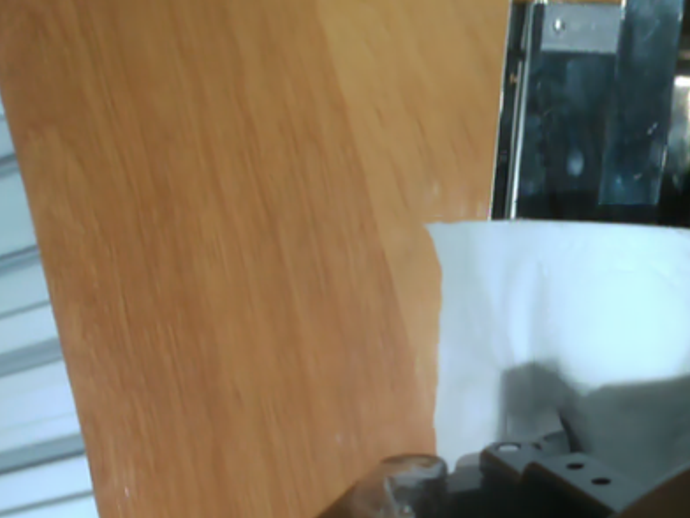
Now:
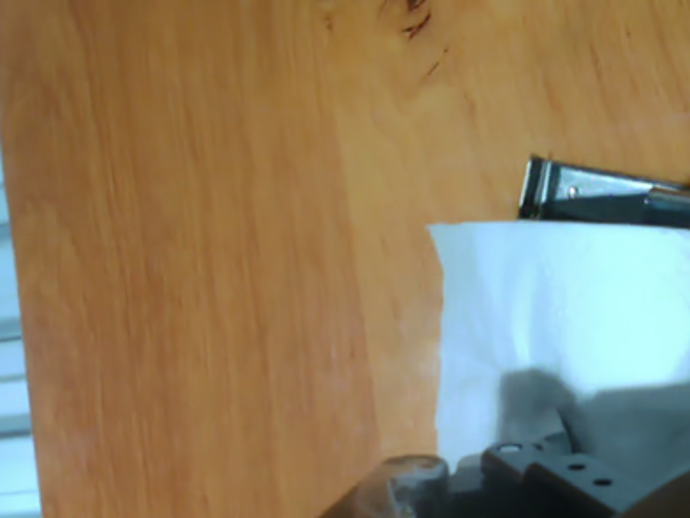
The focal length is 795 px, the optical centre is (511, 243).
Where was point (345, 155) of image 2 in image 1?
[330, 30]
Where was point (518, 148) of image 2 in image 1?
out of view
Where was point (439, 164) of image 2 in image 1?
[423, 24]
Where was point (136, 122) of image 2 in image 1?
[122, 31]
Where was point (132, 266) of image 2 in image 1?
[138, 174]
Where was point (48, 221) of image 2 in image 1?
[51, 142]
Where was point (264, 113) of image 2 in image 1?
[245, 1]
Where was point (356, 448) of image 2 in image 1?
[378, 318]
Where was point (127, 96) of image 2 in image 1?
[110, 7]
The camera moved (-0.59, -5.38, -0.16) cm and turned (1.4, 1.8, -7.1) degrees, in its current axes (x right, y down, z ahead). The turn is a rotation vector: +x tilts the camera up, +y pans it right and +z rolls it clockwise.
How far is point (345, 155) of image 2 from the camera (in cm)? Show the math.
Same point in image 1: (330, 30)
Lens distortion: small
With the camera's turn undone = (330, 30) rotated by (-1.4, -1.8, 7.1) degrees = (332, 27)
Parallax in y = 27 − 155 = -128 px
Pixels from centre = 27 − 243 = -216 px
Depth = (focal length × move down − pixels from centre × move ahead) / parallax = (795 × (-5.38) − (-216) × (-0.16)) / (-128) = (-4277.1 − 34.56) / (-128) = -4311.66 / (-128) = 33.7 cm
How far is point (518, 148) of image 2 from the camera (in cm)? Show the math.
Same point in image 1: out of view, so can't triangulate
Estimated depth ≈ 32.5 cm
